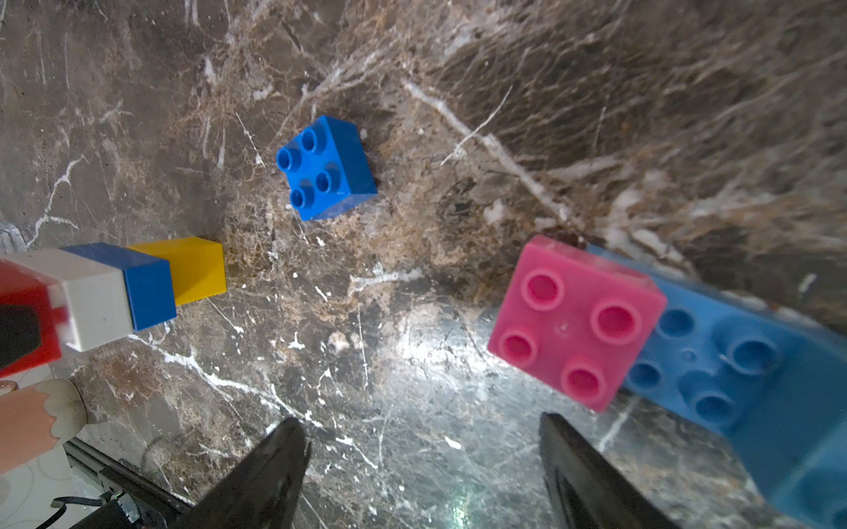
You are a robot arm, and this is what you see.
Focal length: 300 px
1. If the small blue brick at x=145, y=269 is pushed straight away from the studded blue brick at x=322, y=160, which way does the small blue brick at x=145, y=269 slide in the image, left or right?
left
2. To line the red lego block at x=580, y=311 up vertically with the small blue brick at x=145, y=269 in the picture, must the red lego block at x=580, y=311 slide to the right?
no
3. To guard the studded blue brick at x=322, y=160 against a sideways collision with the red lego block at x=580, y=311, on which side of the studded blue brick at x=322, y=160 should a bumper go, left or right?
right
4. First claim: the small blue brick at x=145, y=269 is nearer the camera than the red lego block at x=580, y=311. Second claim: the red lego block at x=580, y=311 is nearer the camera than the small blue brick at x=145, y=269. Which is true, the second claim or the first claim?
the second claim
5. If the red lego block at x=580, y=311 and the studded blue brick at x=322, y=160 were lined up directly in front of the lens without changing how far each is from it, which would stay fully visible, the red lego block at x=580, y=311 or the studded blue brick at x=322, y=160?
the red lego block
